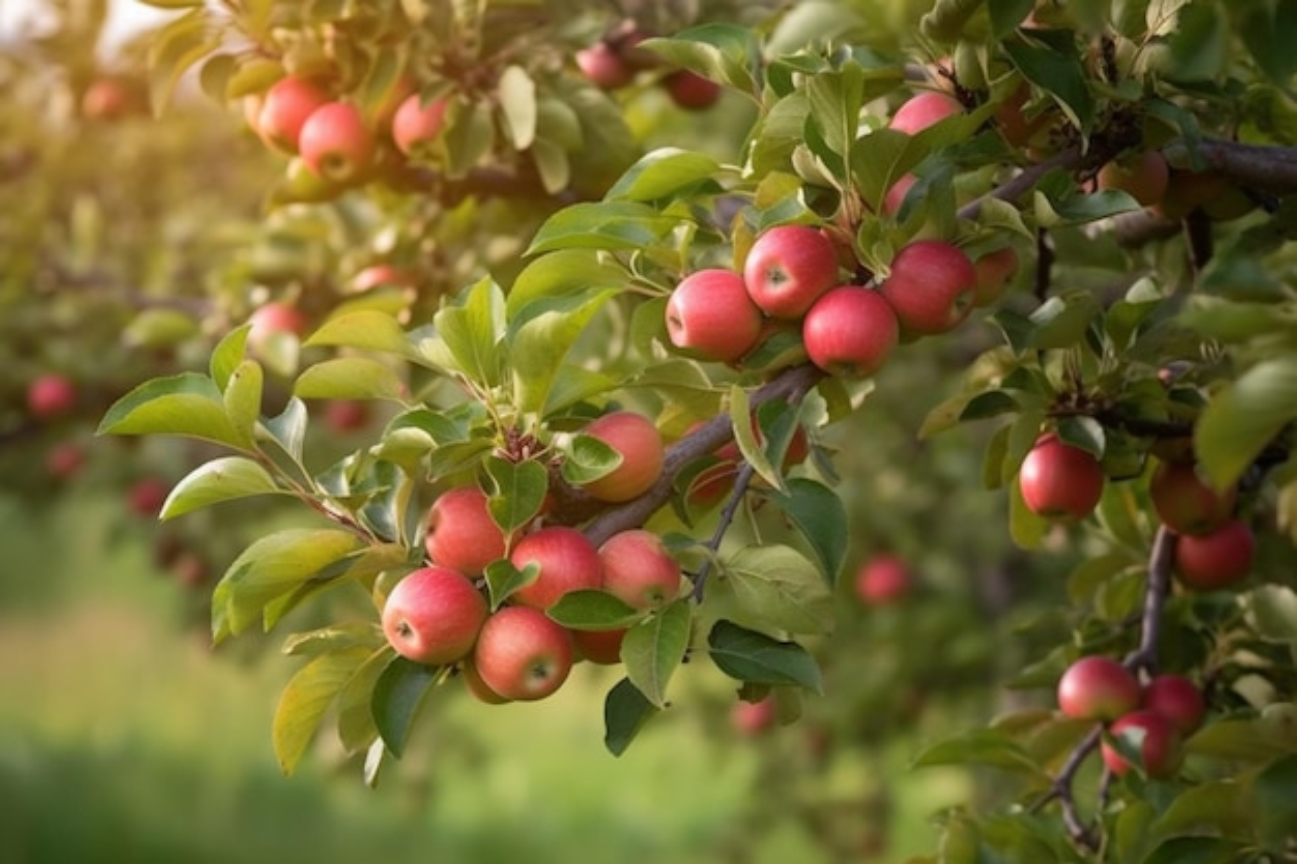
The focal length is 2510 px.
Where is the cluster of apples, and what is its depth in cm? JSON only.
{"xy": [560, 570], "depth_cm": 157.4}
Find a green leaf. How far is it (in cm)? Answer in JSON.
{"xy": [274, 572], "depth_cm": 161.3}
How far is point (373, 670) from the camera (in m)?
1.68
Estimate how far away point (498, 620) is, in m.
1.59
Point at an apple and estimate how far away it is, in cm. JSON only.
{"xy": [434, 616], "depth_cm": 156.5}
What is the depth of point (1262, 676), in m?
2.09
